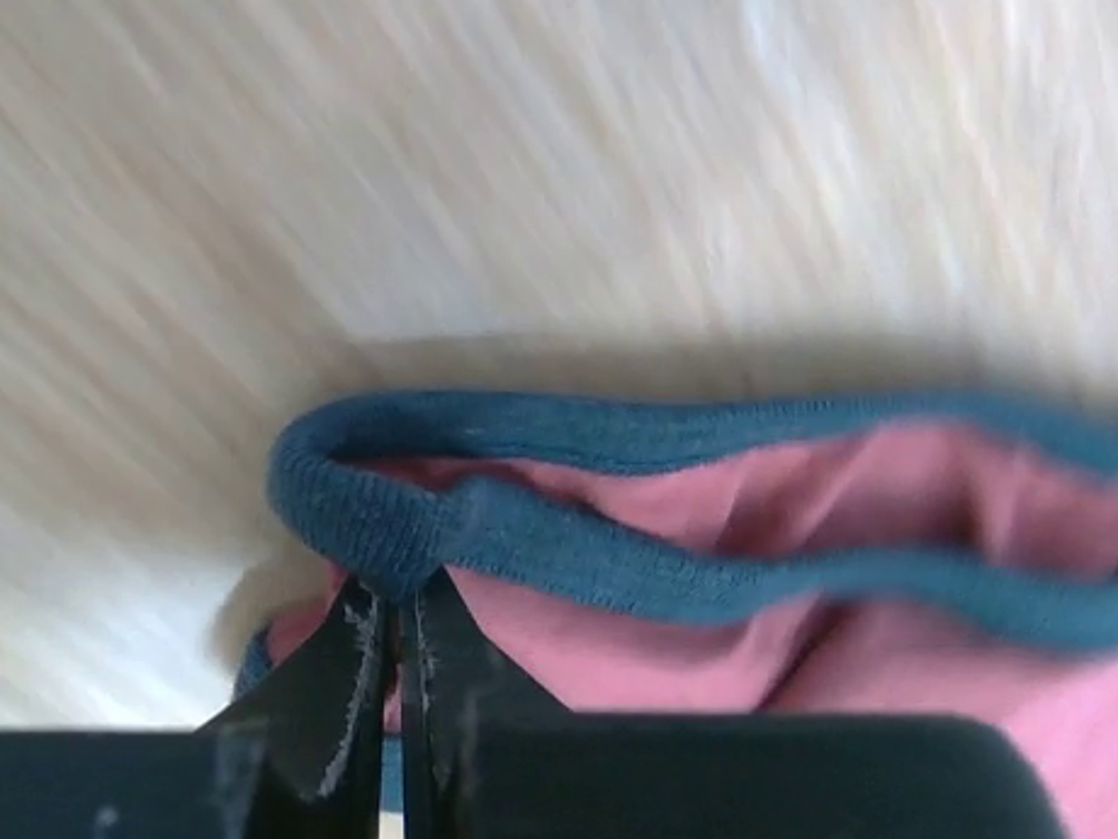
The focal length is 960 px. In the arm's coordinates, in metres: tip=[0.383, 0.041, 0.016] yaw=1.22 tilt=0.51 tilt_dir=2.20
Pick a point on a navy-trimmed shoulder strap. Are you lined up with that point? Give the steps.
Navy-trimmed shoulder strap: at (613, 567)
Going straight down, the gripper lands at: (390, 556)
Gap right in the picture ≈ 0.036 m
Gap up in the picture ≈ -0.004 m
Picture right, in the arm's axes = (cos(yaw), sin(yaw)) = (cos(1.22), sin(1.22)) = (0.344, 0.939)
Picture up, in the arm's axes = (-sin(yaw), cos(yaw)) = (-0.939, 0.344)
Move = gap right × picture right + gap up × picture up = 0.036 × (0.344, 0.939) + (-0.004) × (-0.939, 0.344) = (0.016, 0.032) m
Target = tip + move = (0.383, 0.041) + (0.016, 0.032) = (0.399, 0.073) m
Distance to move = √(0.016² + 0.032²) = 0.036 m
Lined up (within 0.02 m)? 0.036 ≥ 0.02, so no
